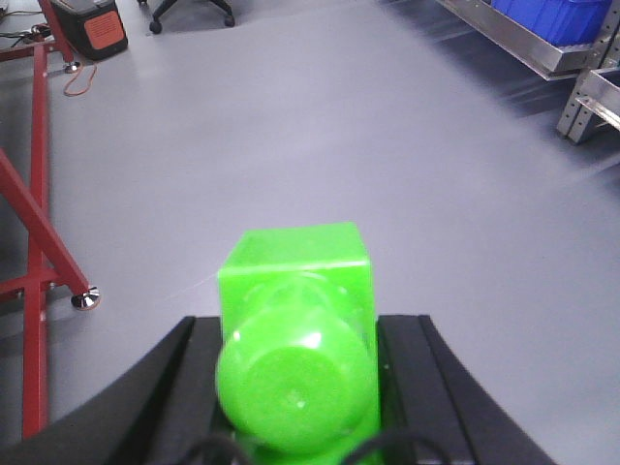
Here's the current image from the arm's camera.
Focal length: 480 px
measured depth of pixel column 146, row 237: 1.6 metres
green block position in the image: column 295, row 321
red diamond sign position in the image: No red diamond sign visible
